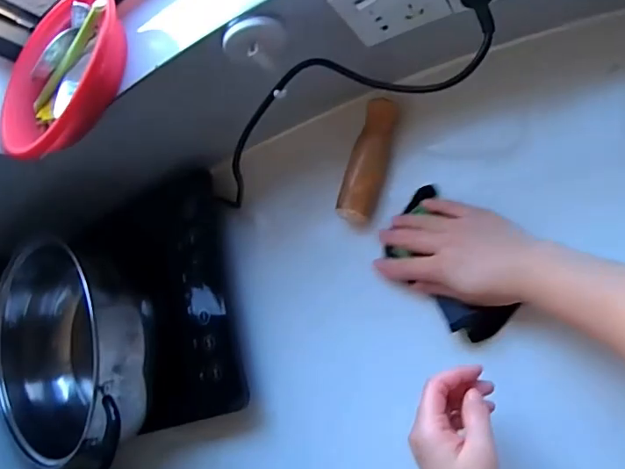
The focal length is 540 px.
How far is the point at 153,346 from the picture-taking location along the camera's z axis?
0.59m

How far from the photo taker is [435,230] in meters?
0.49

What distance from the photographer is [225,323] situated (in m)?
0.59

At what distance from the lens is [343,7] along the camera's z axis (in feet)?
1.42

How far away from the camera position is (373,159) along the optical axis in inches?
21.74

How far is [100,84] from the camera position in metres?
0.46

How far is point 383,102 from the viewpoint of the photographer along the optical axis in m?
0.55

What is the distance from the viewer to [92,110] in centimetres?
46.9

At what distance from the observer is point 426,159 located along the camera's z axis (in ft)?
1.76
